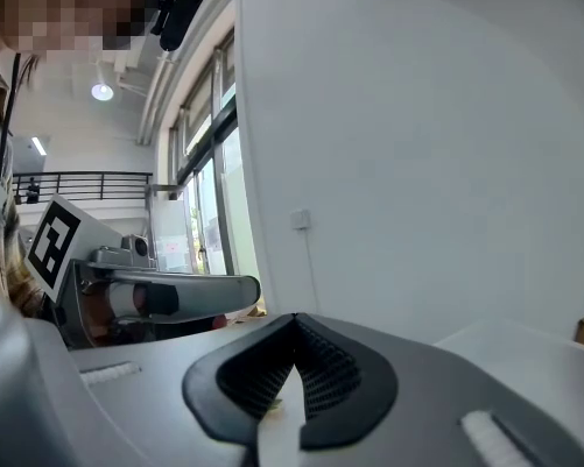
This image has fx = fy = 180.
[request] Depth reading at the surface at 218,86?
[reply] Estimated at 1895 mm.
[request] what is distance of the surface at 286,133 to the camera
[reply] About 819 mm.
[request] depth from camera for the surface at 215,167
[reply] The surface at 215,167 sits about 1848 mm away.
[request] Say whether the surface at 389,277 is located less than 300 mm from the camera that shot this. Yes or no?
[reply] No.
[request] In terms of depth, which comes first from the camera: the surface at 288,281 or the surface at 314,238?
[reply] The surface at 314,238 is in front.
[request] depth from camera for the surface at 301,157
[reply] Depth: 773 mm.
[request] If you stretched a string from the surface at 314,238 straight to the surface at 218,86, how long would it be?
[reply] Looks like 2568 mm.
